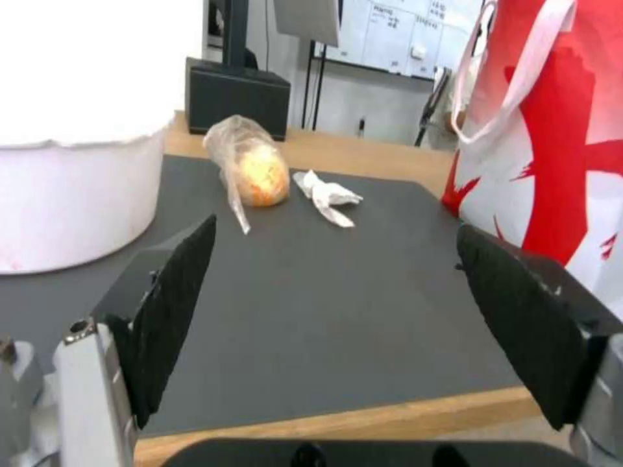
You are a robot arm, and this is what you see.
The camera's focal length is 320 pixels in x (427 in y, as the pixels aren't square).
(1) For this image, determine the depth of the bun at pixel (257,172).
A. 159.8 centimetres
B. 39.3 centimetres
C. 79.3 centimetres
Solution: B. 39.3 centimetres
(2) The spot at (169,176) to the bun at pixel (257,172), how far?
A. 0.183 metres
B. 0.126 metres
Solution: B. 0.126 metres
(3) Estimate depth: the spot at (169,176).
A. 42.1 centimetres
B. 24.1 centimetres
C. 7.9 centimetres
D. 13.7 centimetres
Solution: A. 42.1 centimetres
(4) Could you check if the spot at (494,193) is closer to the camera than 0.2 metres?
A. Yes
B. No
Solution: B. No
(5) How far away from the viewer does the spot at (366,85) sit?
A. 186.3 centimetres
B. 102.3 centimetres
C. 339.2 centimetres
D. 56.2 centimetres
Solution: C. 339.2 centimetres
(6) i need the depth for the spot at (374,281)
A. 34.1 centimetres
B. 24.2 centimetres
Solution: A. 34.1 centimetres
